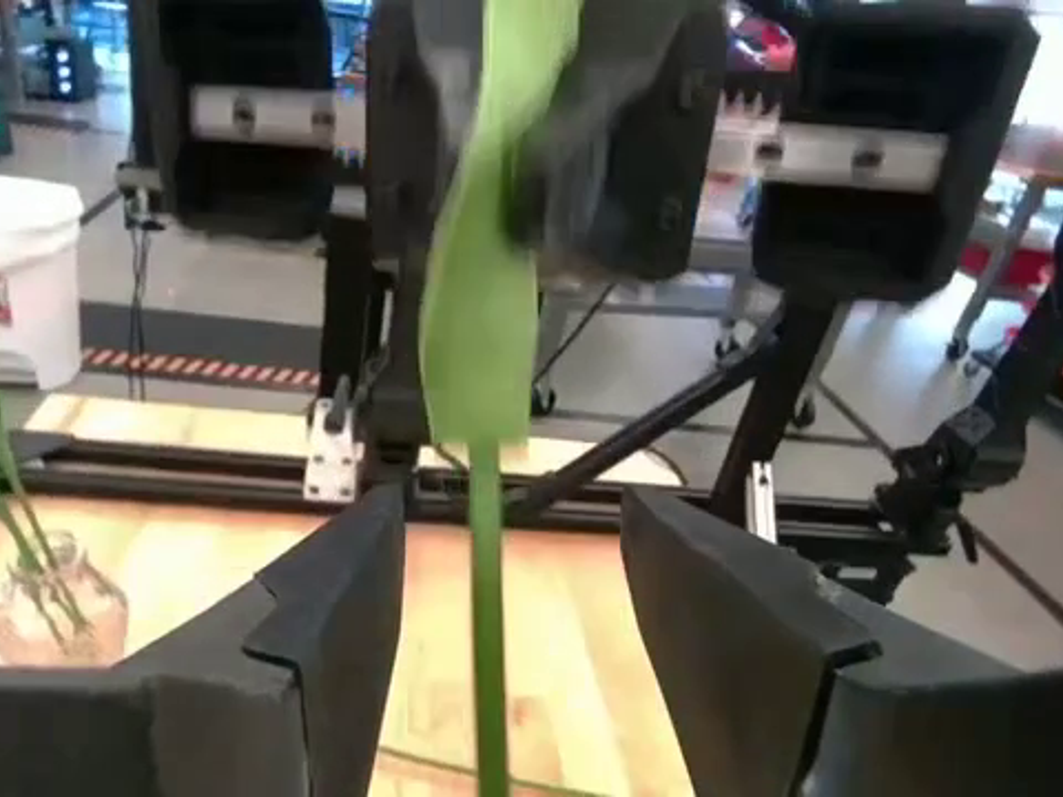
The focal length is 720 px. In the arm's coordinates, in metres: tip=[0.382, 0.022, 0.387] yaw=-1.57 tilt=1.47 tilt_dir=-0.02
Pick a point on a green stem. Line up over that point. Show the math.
Green stem: at (483, 485)
Going straight down, the gripper lands at: (515, 530)
Error right in the picture ~ -0.006 m
Error up in the picture ~ 0.001 m
Picture right, in the arm's axes = (cos(yaw), sin(yaw)) = (cos(-1.57), sin(-1.57)) = (0.001, -1.000)
Picture up, in the arm's axes = (-sin(yaw), cos(yaw)) = (1.000, 0.001)
Move = error right * picture right + error up * picture up = -0.006 * (0.001, -1.000) + 0.001 * (1.000, 0.001) = (0.001, 0.006) m
Goal = tip + move = (0.382, 0.022) + (0.001, 0.006) = (0.383, 0.028) m
Distance to move = sqrt(0.001**2 + 0.006**2) = 0.006 m
Lined up to begin with (within 0.02 m)? 0.006 < 0.02, so yes
